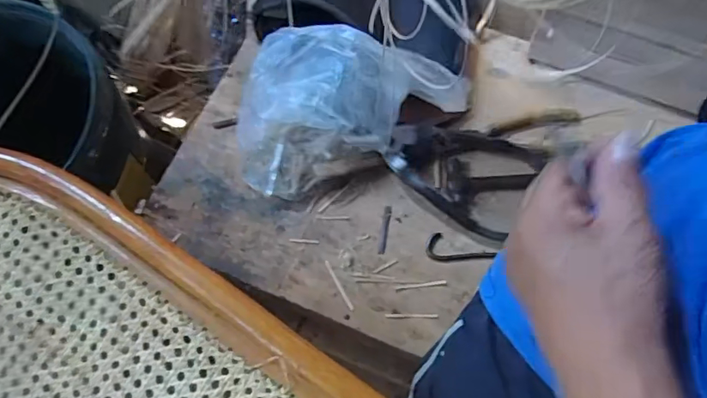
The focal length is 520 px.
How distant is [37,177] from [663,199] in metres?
0.49

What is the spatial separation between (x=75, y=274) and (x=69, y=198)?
6.8 centimetres

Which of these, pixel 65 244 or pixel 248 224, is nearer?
pixel 65 244

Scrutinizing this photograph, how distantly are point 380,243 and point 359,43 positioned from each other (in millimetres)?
198

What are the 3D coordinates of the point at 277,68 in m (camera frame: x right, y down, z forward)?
(-0.071, -0.123, 0.486)

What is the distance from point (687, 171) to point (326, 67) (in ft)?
0.99

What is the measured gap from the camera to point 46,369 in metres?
0.43

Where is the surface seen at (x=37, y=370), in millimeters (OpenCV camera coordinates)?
(-265, 143, 434)

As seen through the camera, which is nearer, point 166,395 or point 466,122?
point 166,395

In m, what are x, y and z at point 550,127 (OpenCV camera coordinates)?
(0.221, -0.081, 0.583)

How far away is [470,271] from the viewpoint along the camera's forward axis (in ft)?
1.71

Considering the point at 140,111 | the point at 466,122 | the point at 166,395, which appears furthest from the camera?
the point at 140,111

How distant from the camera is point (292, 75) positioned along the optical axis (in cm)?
49.0

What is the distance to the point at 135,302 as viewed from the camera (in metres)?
0.44

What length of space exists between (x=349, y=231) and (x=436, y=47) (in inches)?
7.83

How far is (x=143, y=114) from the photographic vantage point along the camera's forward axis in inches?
36.00

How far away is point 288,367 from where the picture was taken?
404mm

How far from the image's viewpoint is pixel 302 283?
1.693 feet

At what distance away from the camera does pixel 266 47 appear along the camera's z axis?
49.2 cm

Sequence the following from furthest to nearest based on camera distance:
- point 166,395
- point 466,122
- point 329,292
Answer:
point 466,122, point 329,292, point 166,395

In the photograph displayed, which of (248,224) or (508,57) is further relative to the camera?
(508,57)

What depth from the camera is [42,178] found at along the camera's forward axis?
18.26 inches

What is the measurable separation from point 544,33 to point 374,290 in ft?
1.14
